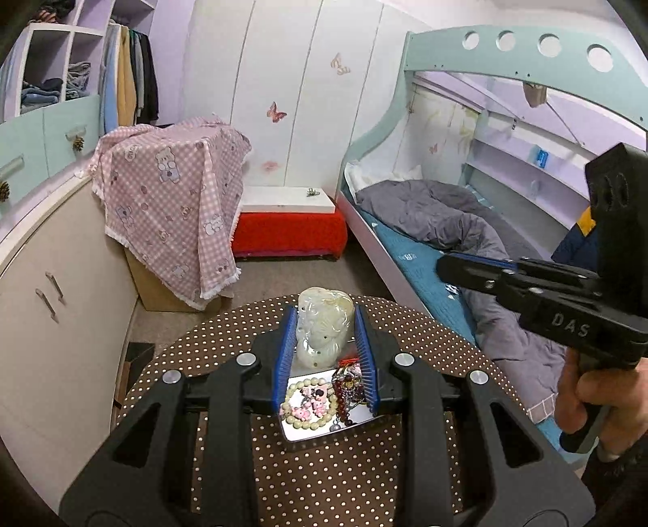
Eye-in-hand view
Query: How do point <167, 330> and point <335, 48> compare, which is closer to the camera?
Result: Point <167, 330>.
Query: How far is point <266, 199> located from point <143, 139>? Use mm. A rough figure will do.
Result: Approximately 817 millimeters.
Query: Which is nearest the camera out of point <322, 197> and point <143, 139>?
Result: Point <143, 139>.
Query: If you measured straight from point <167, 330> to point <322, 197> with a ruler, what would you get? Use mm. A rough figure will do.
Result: Approximately 1185 millimeters.
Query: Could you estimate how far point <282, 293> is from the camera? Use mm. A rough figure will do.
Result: Approximately 1352 millimeters.
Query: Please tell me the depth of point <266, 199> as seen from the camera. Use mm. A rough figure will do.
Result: Approximately 1426 millimeters.
